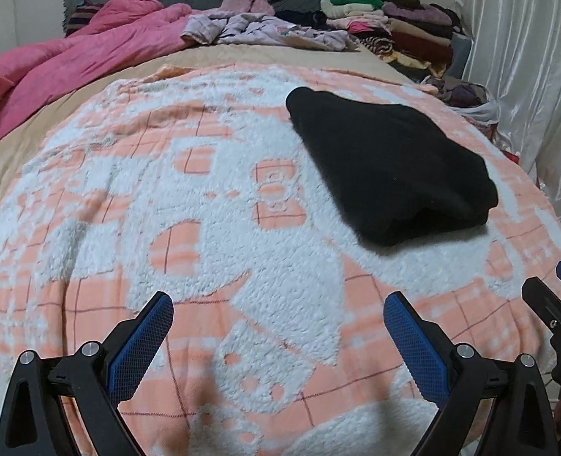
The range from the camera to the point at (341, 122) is 26.2 cm.
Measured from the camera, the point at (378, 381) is 14.8 cm away.
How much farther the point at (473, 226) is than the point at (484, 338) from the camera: 7.5 cm.
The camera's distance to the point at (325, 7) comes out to 140.5 cm.
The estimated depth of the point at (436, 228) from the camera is 22.8 cm.
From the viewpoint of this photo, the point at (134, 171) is 25.7 cm away.
